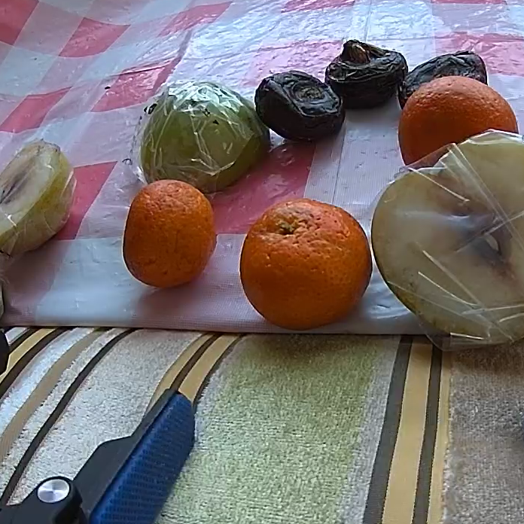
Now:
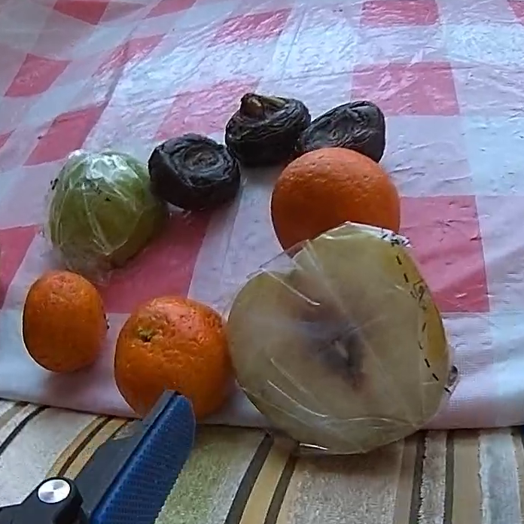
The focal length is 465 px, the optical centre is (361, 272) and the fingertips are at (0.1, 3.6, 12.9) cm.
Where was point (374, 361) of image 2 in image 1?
[521, 251]
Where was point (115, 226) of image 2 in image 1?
[222, 148]
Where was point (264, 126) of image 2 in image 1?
[369, 69]
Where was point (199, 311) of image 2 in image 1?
[338, 210]
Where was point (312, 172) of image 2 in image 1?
[449, 91]
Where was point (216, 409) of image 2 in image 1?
[345, 314]
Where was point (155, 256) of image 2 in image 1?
[257, 183]
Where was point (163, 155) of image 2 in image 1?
[274, 85]
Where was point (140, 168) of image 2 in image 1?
[244, 98]
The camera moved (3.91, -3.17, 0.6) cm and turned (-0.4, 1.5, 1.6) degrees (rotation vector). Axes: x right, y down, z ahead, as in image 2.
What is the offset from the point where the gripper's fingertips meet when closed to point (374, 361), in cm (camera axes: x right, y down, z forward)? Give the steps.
Same point in image 1: (521, 251)
Lens distortion: small
With the camera's turn undone = (521, 251) rotated by (0.4, -1.5, -1.6) degrees = (507, 244)
Shift in x = 507 - 374 = 133 px
Pixels from centre = 507 - 361 = 146 px
Depth = (focal length * move right - pixels from centre * move ahead) / shift = (465 * 3.91 - 146 * 0.6) / 133 = (1818.15 - 87.6) / 133 = 1730.55 / 133 = 13.0 cm
Right of the camera = (x - centre x) * depth / focal length = (374 - 361) * 13.0 / 465 = 0.4 cm
Down from the camera = (y - centre y) * depth / focal length = (361 - 272) * 13.0 / 465 = 2.5 cm
From the fingertips = (right, down, depth) - fingertips = (0.4, 2.5, 13.0) - (0.1, 3.6, 12.9) = (0.3, -1.1, 0.1) cm
Would closing now pinch that exact spot? maybe
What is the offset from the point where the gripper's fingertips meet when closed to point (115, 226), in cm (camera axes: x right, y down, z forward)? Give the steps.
Same point in image 1: (222, 148)
Lens distortion: too large to triangulate
Depth ~ 17.4 cm
Right of the camera ~ -10.3 cm
Down from the camera ~ -1.9 cm
From the fingertips = (right, down, depth) - fingertips = (-10.3, -1.9, 17.4) - (0.1, 3.6, 12.9) = (-10.4, -5.5, 4.5) cm
Would closing now pinch that exact spot? no
